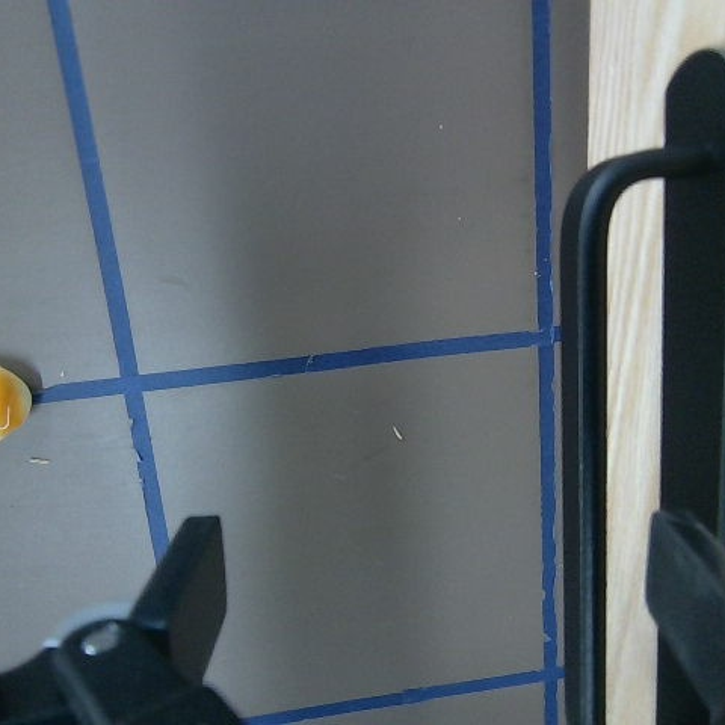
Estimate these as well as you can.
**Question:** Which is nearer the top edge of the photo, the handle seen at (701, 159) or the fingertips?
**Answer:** the handle seen at (701, 159)

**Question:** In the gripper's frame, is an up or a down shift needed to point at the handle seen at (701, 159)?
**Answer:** up

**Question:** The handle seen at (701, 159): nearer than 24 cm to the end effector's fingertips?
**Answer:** yes

